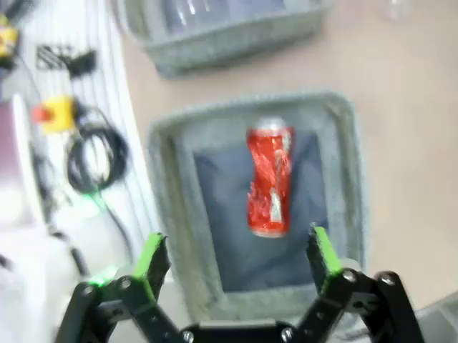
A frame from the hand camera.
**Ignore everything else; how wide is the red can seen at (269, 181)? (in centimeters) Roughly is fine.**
4 cm

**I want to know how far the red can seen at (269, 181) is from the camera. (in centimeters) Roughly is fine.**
29 cm

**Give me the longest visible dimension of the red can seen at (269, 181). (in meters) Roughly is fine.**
0.14 m

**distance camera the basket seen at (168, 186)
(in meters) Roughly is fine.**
0.29 m

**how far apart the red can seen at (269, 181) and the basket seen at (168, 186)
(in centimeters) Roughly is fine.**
11 cm

